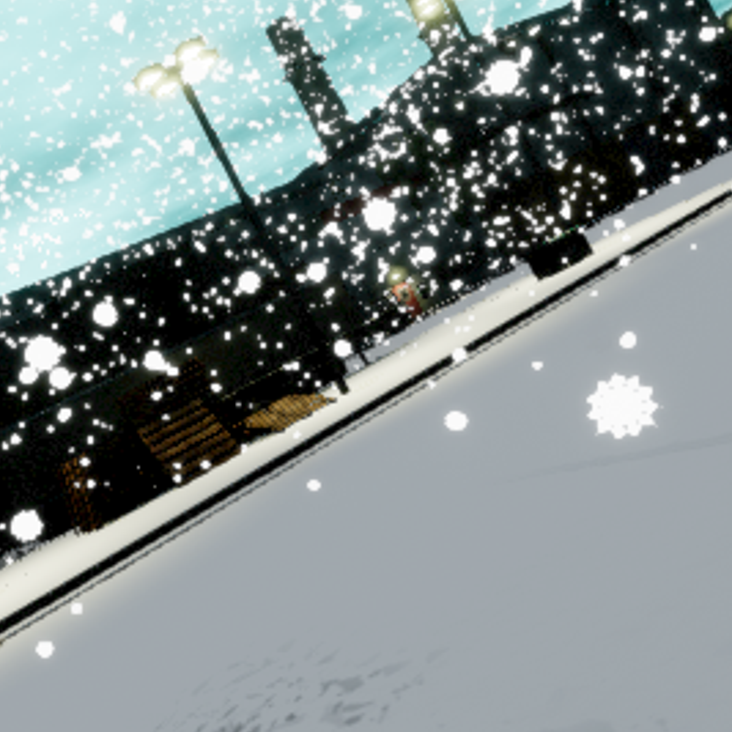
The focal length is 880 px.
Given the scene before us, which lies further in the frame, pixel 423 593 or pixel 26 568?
pixel 26 568

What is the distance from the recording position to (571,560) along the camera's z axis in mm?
5529

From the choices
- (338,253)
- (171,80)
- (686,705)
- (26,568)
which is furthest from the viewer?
(338,253)

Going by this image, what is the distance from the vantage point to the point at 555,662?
14.3ft

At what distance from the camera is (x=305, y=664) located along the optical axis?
5843mm

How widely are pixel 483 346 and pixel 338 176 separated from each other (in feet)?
108

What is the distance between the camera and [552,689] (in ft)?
13.4

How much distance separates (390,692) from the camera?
4864mm

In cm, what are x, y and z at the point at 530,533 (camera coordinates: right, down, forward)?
(108, 117, 636)

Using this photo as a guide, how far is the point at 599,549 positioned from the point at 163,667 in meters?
3.95

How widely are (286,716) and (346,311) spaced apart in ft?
97.5

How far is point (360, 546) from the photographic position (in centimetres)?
824

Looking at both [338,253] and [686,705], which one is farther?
[338,253]

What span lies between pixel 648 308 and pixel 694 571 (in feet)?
32.6

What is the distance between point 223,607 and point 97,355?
26629 mm

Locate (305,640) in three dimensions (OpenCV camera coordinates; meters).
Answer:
(-0.48, 1.98, 6.34)

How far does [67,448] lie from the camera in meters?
27.2

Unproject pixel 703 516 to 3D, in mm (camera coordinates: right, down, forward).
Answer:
(1834, 847, 5280)

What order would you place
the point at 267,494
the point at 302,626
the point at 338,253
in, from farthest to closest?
the point at 338,253
the point at 267,494
the point at 302,626

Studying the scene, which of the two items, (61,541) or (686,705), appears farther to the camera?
(61,541)

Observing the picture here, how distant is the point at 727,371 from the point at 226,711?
17.1 feet

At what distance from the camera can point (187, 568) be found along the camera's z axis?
11.4 m

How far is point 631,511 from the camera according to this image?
5.88m
